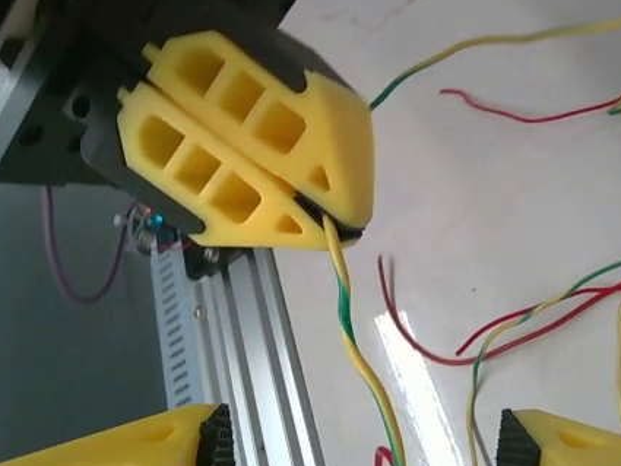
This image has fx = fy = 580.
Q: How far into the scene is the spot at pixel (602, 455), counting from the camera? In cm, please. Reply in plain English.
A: The distance between the lens and the spot at pixel (602, 455) is 7 centimetres.
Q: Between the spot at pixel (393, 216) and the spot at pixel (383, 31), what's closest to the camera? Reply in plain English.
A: From the camera's viewpoint, the closer of the spot at pixel (393, 216) and the spot at pixel (383, 31) is the spot at pixel (393, 216).
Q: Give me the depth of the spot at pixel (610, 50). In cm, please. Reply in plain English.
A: From where the picture was taken, the spot at pixel (610, 50) is about 36 centimetres away.
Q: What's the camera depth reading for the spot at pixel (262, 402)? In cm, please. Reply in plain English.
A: The camera sees the spot at pixel (262, 402) at a depth of 43 centimetres.
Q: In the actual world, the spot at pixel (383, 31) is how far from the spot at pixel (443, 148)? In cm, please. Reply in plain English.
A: The Euclidean distance from the spot at pixel (383, 31) to the spot at pixel (443, 148) measures 14 centimetres.
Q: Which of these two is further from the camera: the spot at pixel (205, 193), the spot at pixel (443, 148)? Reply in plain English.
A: Of the spot at pixel (205, 193) and the spot at pixel (443, 148), the more remote from the camera is the spot at pixel (443, 148).
